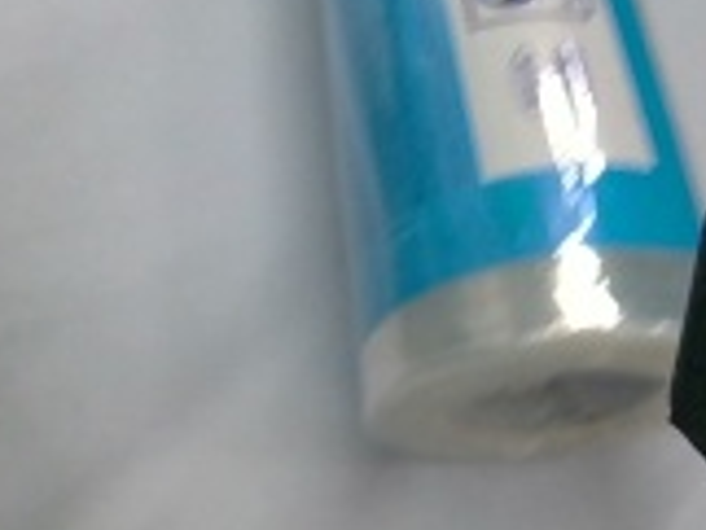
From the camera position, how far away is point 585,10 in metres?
0.16

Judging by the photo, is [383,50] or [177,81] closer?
[383,50]

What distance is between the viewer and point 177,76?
0.20 meters

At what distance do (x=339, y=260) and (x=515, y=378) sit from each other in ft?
0.20

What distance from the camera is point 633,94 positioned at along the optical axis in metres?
0.15

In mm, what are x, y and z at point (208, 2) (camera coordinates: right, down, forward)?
(-33, -59, 213)

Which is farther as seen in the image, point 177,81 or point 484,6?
point 177,81

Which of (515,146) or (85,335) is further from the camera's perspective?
(85,335)

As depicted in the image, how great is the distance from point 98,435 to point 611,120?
10.1 cm

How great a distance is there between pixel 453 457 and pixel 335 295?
0.131 feet

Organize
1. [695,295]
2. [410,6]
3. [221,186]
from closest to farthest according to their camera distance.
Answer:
[695,295], [410,6], [221,186]

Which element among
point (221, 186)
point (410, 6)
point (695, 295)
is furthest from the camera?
point (221, 186)

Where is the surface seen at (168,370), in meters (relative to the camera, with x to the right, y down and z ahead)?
(-0.034, 0.020, 0.174)

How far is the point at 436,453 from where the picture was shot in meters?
0.17

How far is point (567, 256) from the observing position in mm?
136

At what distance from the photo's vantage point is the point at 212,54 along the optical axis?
0.21m

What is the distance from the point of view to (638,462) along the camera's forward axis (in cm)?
18.3

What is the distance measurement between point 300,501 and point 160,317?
4.3 cm

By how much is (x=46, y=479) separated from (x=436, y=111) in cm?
9.1

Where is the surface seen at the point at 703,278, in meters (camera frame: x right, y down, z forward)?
(0.036, 0.001, 0.104)

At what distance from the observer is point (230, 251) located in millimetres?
187

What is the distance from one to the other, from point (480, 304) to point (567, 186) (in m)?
0.02

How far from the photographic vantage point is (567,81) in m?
0.15
